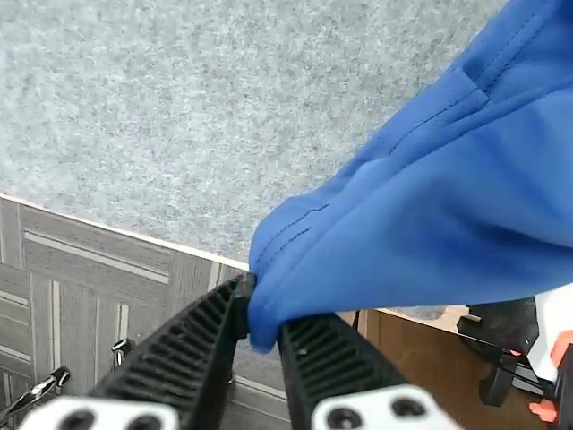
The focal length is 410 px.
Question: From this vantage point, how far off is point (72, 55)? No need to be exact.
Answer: Approximately 23cm.

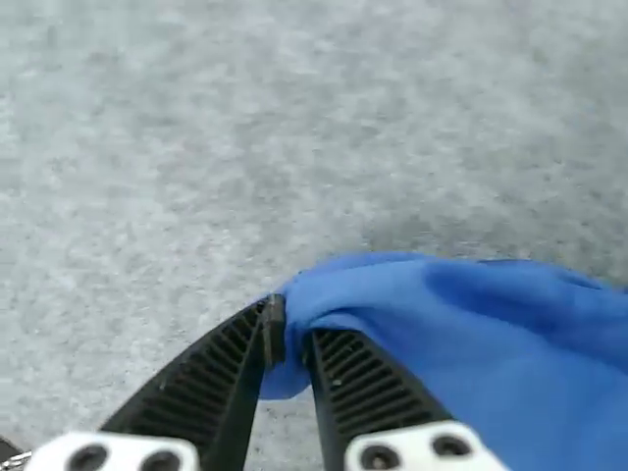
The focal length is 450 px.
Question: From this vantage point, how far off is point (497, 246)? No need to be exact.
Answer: Approximately 17cm.

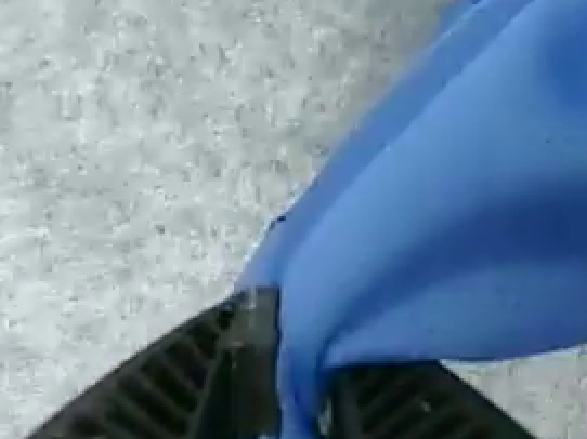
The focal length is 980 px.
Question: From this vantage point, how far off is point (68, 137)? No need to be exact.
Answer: Approximately 18cm.

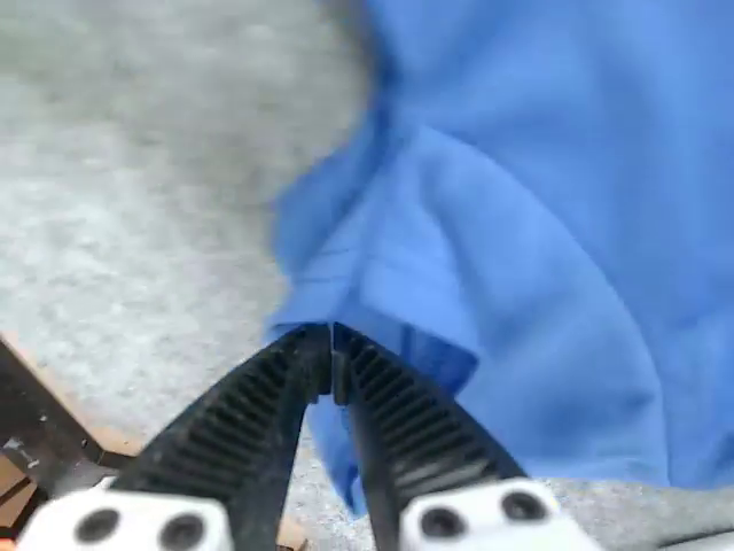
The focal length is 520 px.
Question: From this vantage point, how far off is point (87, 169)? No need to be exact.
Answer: Approximately 13cm.

